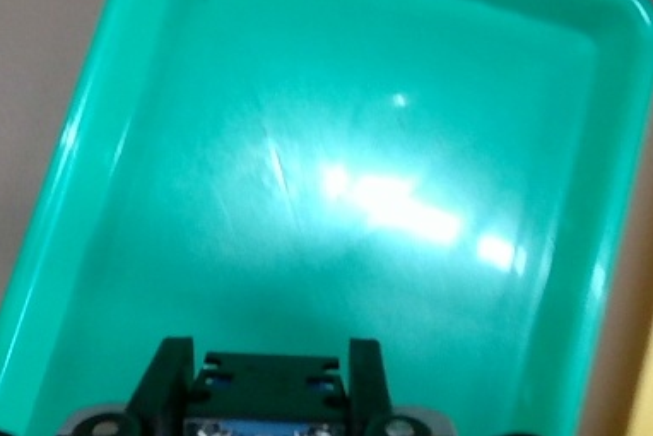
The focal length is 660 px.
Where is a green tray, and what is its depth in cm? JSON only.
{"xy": [352, 123], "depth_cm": 32.0}
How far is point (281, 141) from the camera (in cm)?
31.9
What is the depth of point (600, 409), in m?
0.297
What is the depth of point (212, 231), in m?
0.314
